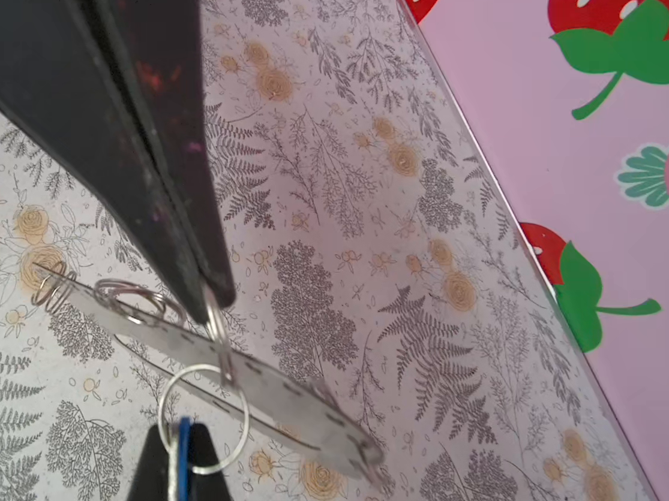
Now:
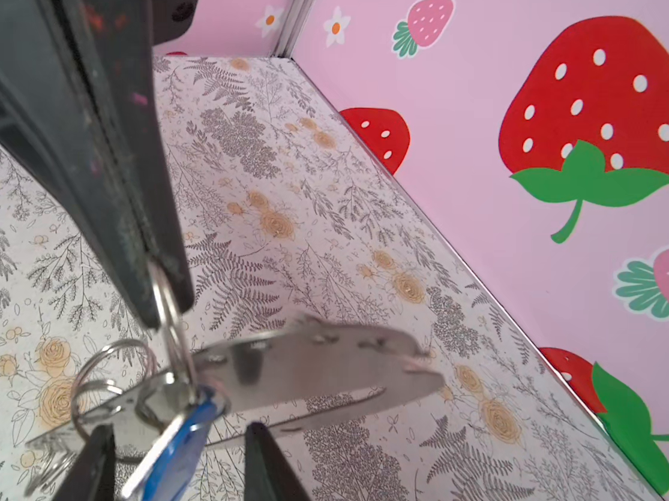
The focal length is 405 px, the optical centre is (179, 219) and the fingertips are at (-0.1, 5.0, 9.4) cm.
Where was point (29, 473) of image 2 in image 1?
[15, 328]
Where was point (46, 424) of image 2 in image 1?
[28, 287]
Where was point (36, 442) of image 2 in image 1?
[19, 303]
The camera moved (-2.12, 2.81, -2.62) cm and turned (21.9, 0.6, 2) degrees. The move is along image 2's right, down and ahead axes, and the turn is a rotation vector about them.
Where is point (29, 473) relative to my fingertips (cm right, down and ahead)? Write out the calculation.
Same point in image 1: (15, 328)
Lens distortion: small, but non-square pixels can throw off triangulation
Depth by eye ≈ 29.9 cm
Right of the camera ≈ -11.1 cm
Down from the camera ≈ 17.7 cm
From the fingertips = (right, down, depth) − fingertips = (-11.1, 17.7, 29.9) − (-0.1, 5.0, 9.4) = (-11.0, 12.7, 20.5) cm
Between the fingers? no
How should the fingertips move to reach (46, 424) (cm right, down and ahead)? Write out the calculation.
Same point in image 1: (28, 287)
Lens distortion: small, but non-square pixels can throw off triangulation
Depth by eye ≈ 32.1 cm
Right of the camera ≈ -10.6 cm
Down from the camera ≈ 15.3 cm
From the fingertips = (right, down, depth) − fingertips = (-10.6, 15.3, 32.1) − (-0.1, 5.0, 9.4) = (-10.5, 10.3, 22.7) cm
Between the fingers? no
